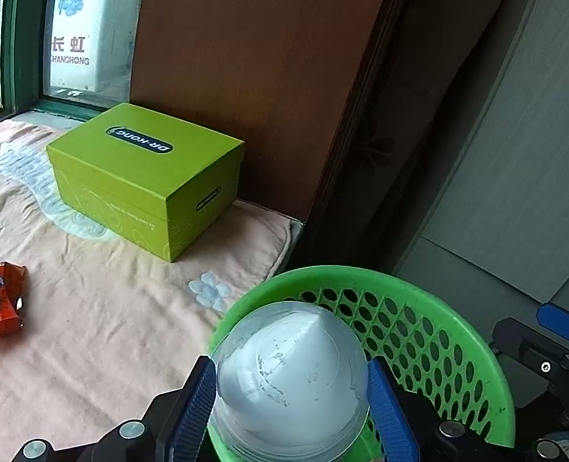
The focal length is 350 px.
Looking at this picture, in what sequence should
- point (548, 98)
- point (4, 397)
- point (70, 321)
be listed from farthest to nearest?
point (548, 98), point (70, 321), point (4, 397)

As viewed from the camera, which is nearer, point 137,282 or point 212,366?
point 212,366

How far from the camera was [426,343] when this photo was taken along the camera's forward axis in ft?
1.113

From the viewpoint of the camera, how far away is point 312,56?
349 mm

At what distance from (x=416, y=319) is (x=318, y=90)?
27.4 cm

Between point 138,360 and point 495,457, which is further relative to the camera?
point 138,360

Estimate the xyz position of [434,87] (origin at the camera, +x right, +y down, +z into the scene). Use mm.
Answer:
(288, -289, 592)

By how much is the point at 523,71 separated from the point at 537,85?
3.4 cm

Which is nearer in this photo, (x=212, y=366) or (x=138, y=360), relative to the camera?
(x=212, y=366)

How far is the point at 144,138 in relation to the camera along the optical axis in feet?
1.200

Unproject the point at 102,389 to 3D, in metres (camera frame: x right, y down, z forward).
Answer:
(-0.146, 0.121, 0.225)

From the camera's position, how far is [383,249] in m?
0.812

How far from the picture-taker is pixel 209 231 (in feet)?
1.321

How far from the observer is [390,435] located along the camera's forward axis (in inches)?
3.23

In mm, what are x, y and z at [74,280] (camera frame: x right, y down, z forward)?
(-214, 43, 303)

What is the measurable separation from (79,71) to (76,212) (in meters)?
0.727

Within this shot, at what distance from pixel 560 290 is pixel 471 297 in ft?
0.754

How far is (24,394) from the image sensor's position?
19.7 centimetres

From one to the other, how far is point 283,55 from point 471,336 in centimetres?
36.0

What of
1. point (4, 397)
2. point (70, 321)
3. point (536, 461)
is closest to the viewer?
point (536, 461)

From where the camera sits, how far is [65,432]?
0.187 meters

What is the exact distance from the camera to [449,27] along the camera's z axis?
0.517m

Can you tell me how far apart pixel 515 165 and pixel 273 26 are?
47.3 cm
